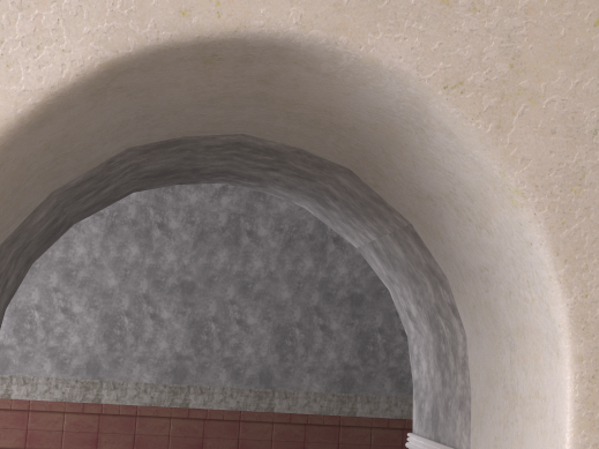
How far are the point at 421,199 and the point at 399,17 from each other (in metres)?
1.52

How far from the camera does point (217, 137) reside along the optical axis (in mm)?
5557

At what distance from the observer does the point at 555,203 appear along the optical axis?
406 centimetres

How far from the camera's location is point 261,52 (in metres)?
3.91

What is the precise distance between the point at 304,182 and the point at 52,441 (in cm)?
669

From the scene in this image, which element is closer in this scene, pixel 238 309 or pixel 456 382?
pixel 456 382

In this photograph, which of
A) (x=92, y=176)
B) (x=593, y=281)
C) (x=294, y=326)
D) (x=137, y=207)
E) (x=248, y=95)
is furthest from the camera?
(x=294, y=326)

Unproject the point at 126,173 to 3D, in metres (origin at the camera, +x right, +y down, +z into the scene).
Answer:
(-1.02, -0.30, 6.14)

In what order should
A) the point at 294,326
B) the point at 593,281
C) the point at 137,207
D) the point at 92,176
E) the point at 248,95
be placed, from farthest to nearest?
the point at 294,326 > the point at 137,207 > the point at 92,176 > the point at 248,95 > the point at 593,281

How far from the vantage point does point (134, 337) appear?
11981mm

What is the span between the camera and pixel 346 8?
3.66 meters

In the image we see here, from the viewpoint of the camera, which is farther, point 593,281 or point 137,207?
point 137,207

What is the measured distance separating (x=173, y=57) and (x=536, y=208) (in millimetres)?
1535

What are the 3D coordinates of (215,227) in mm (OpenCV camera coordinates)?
(-948, 40, 11641)

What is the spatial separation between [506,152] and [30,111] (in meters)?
1.79

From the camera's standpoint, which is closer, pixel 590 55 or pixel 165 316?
pixel 590 55

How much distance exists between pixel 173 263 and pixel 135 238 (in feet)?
1.74

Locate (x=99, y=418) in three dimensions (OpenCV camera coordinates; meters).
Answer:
(-2.29, 2.23, 11.90)

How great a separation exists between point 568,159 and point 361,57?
3.07ft

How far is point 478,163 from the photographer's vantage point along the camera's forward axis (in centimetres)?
412

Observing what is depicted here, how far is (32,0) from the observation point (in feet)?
11.7

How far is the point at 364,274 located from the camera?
12094 mm

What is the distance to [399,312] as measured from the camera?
6.84 metres
